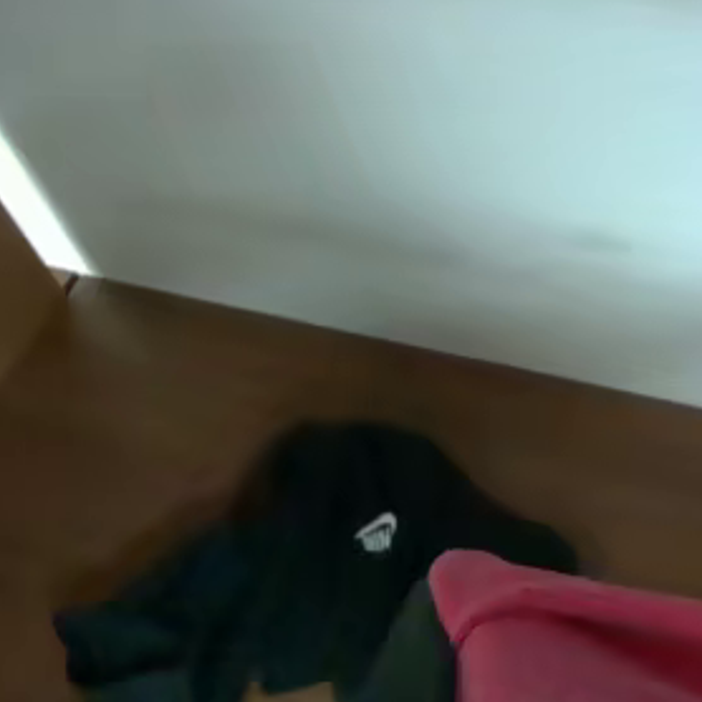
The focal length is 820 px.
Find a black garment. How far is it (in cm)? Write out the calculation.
Pixel: (263, 607)
Endpoints: (87, 698), (468, 480)
Apparent span = sqrt((468 - 87)^2 + (698 - 480)^2) = 439 px
True span ≈ 28.7 cm
Depth = focal length * true span / apparent span = 820 * 28.7 / 439 = 53.6 cm
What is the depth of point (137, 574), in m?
0.571
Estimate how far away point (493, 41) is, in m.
0.449
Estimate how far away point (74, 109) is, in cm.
61.2
